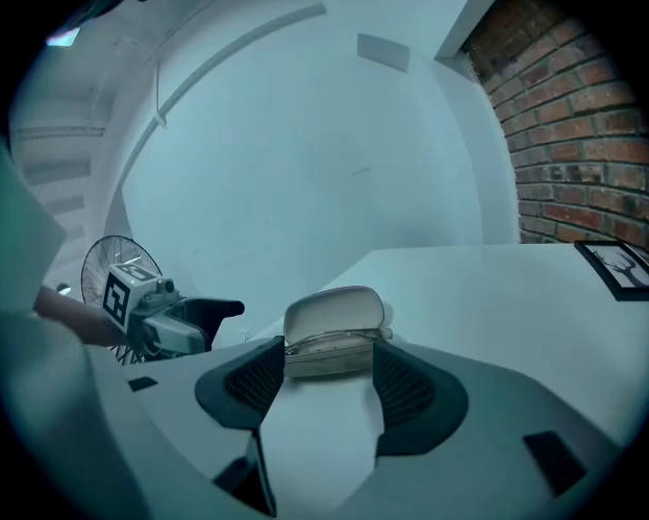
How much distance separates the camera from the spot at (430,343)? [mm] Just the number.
167
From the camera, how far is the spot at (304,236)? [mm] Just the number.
696
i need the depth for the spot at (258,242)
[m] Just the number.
0.750
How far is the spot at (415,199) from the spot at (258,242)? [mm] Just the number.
735
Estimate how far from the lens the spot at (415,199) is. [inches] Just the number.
22.1
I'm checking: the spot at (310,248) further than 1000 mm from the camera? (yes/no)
no
